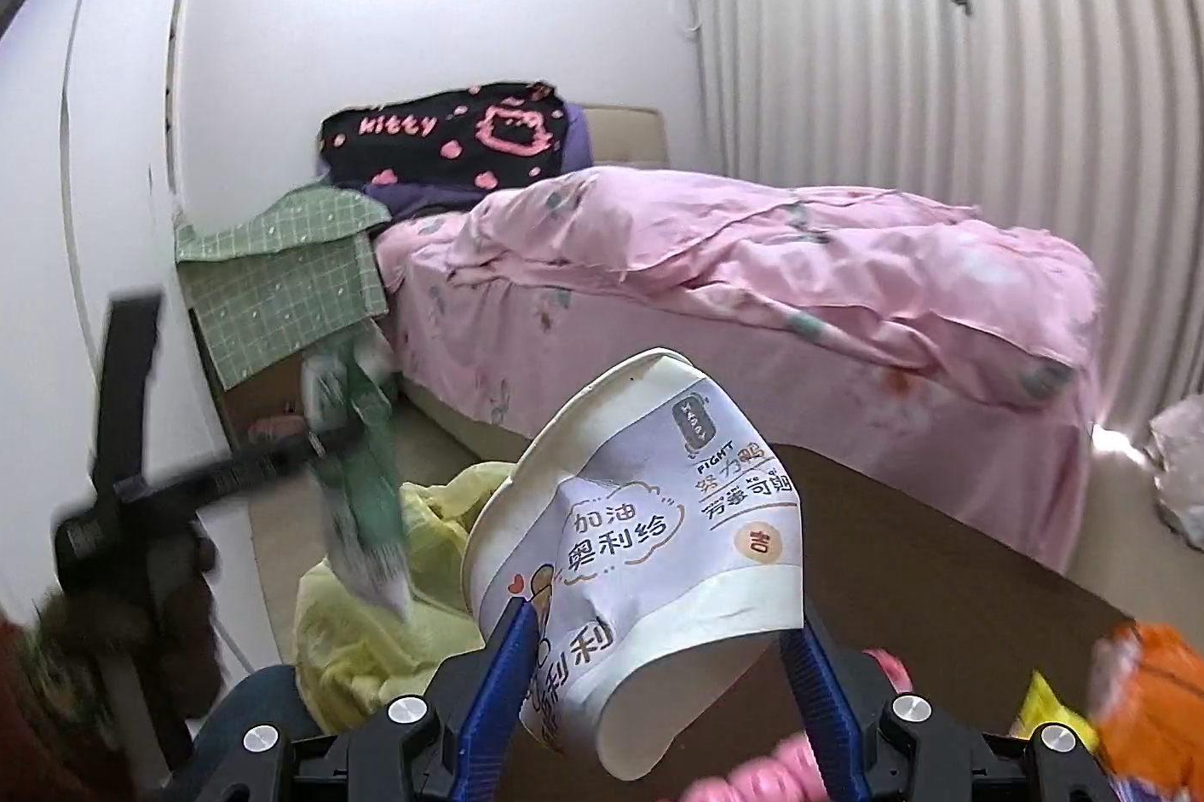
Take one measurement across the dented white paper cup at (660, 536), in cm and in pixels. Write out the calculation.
Physical size ≈ 6.8 cm
Endpoints: (538, 653), (763, 440)
Size in pixels = √((763 - 538)² + (653 - 440)²) = 310 px
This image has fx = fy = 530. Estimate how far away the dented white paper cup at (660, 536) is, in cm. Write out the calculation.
Depth = focal length · physical size / size in pixels = 530 · 6.8 / 310 = 11.6 cm
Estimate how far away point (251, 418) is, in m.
1.49
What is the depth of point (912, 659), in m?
0.27
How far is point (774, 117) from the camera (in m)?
2.09
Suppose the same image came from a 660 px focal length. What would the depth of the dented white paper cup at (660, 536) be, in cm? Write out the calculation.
Depth = focal length · physical size / size in pixels = 660 · 6.8 / 310 = 14.5 cm
